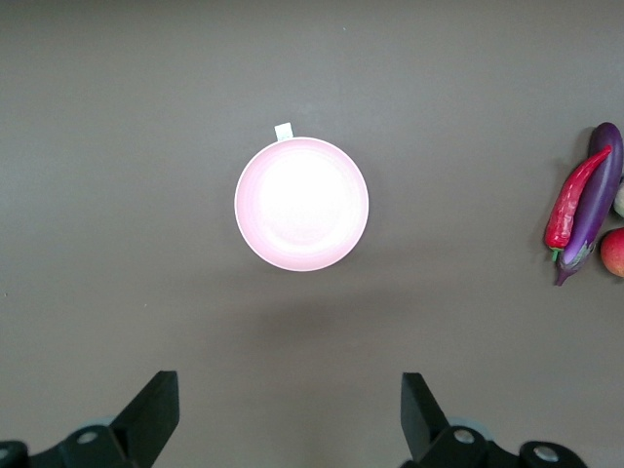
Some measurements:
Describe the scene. A round pale pink dish sits on a plain grey surface, with a small white tab at its top edge. At the right are a red chili, a purple eggplant, a round red item and part of something pale. Two dark gripper fingers reach in from the bottom.
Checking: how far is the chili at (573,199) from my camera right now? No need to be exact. Roughly 556 millimeters.
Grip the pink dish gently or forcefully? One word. Gently
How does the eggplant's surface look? Smooth, glossy purple
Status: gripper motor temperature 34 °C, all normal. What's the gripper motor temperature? 34 °C
